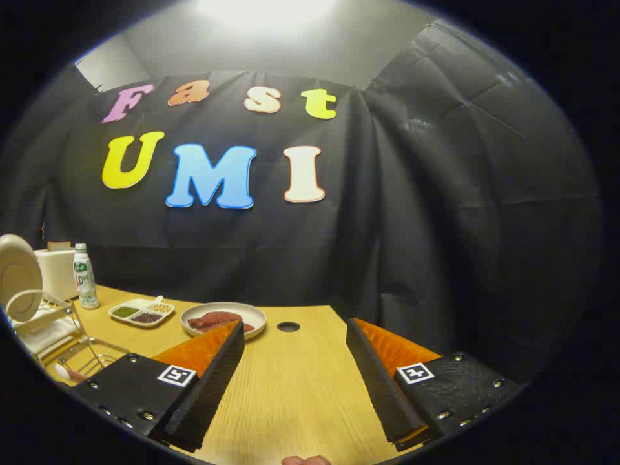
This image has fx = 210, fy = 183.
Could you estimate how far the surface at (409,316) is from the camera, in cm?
64.2 centimeters
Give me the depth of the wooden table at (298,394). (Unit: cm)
19.9 centimeters
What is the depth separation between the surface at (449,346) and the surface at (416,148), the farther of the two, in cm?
18.3 centimeters
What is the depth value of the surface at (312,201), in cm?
80.9 centimeters
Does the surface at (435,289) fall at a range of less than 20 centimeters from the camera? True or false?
False
